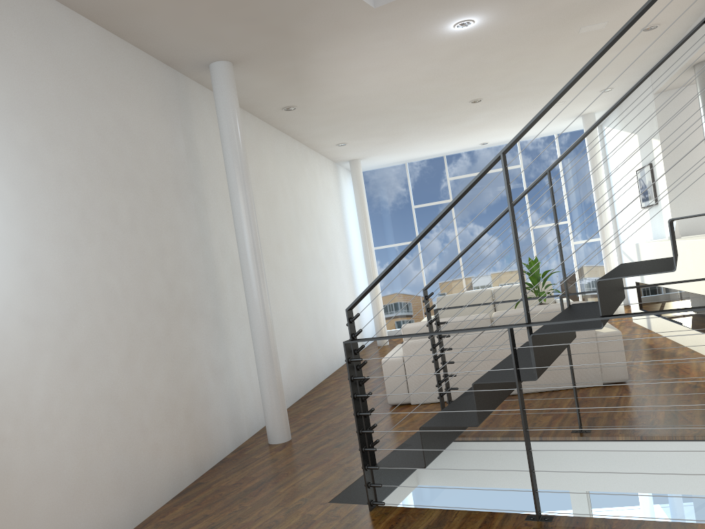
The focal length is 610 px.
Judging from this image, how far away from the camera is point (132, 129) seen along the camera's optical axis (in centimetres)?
322

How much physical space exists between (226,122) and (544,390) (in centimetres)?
270

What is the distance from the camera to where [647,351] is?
487cm

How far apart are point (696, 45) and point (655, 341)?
2382 millimetres

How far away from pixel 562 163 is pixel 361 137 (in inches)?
127

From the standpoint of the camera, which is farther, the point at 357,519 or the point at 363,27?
the point at 363,27

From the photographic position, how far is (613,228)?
8083 millimetres

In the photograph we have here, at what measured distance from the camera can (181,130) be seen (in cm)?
377

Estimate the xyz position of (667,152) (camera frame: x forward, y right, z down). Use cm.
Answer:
(570, 294, -119)

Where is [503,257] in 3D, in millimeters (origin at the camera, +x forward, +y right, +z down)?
(8466, 2096, -312)

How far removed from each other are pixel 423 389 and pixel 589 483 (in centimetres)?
141

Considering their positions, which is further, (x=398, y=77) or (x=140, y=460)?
(x=398, y=77)

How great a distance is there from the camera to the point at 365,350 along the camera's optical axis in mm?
7577

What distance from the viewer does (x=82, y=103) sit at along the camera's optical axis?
2839 millimetres

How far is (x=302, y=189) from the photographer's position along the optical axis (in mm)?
6166

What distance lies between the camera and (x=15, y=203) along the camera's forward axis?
7.66 ft

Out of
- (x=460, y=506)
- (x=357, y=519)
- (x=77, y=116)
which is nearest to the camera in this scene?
(x=357, y=519)

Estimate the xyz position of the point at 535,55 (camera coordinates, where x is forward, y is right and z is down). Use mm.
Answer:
(4649, 1398, -1713)

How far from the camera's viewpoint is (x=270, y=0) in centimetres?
308

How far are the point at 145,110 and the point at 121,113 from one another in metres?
0.26

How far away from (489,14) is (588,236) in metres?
5.18

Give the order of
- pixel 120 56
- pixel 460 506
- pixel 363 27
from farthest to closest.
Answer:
pixel 460 506, pixel 363 27, pixel 120 56

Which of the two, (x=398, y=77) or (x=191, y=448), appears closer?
(x=191, y=448)
